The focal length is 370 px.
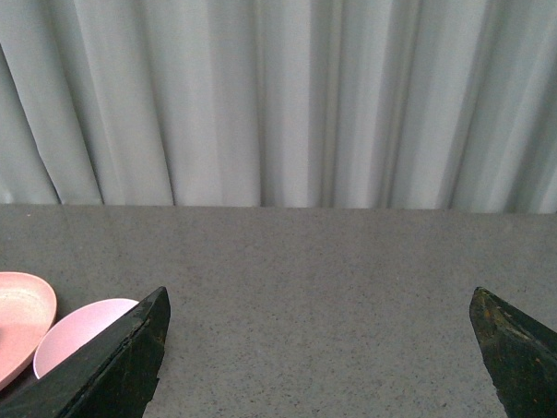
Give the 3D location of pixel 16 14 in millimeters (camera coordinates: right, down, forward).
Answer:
(-388, -288, 547)

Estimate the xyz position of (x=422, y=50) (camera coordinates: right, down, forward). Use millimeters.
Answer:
(241, -266, 611)

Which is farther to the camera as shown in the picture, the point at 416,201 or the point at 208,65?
the point at 416,201

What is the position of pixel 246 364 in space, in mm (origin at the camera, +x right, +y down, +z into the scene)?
(-36, 176, 412)

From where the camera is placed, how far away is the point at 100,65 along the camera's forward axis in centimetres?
57.4

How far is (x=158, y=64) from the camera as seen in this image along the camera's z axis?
609mm

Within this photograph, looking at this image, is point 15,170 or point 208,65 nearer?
point 208,65

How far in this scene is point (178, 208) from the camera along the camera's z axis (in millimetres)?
723

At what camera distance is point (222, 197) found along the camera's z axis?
28.17 inches

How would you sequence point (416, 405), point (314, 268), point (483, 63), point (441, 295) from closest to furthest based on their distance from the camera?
point (416, 405) → point (441, 295) → point (314, 268) → point (483, 63)

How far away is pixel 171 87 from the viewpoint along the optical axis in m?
0.62

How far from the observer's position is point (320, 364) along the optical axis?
1.349ft

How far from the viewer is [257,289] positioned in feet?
1.71

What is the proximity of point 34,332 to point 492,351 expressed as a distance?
0.52m

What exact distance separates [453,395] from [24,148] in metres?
0.77

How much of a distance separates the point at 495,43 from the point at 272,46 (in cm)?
36.9

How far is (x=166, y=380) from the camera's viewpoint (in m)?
0.40

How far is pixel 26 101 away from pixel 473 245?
0.78 metres

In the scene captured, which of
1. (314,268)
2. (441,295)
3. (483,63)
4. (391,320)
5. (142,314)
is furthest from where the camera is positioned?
(483,63)

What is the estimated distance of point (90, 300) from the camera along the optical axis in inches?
19.98

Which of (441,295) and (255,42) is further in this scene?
(255,42)

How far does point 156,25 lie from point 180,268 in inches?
15.02

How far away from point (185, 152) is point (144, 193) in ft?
0.41
